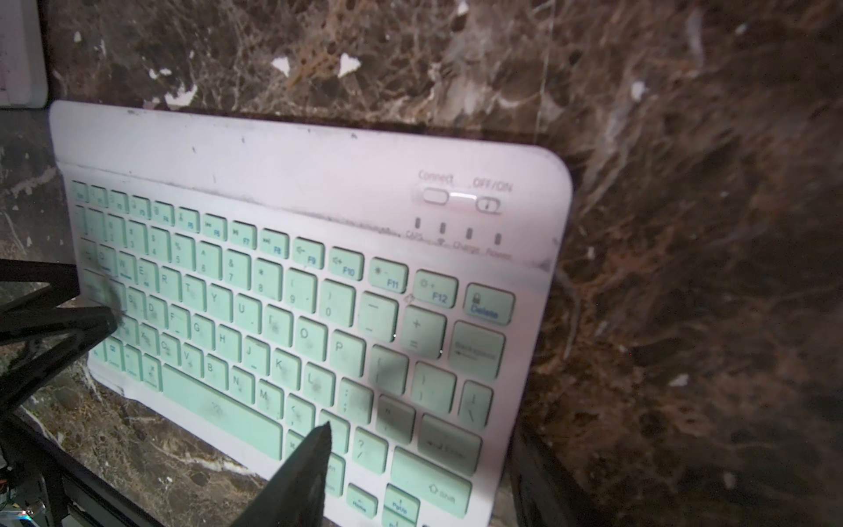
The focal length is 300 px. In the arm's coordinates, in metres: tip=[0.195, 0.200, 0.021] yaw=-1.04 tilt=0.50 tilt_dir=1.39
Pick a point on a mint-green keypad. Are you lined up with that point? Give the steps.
Mint-green keypad: pixel (379, 308)
Where the gripper would land: (421, 434)
Gap right in the picture ≈ -0.014 m
Gap up in the picture ≈ 0.039 m
Picture right, in the arm's axes = (cos(yaw), sin(yaw)) = (cos(-1.04), sin(-1.04)) = (0.506, -0.862)
Picture up, in the arm's axes = (-sin(yaw), cos(yaw)) = (0.862, 0.506)
Move = gap right · picture right + gap up · picture up = -0.014 · (0.506, -0.862) + 0.039 · (0.862, 0.506) = (0.027, 0.032) m
New position = tip + move = (0.195, 0.200) + (0.027, 0.032) = (0.222, 0.232) m
Distance to move = √(0.027² + 0.032²) = 0.042 m
Lined up (within 0.02 m)? 0.042 ≥ 0.02, so no
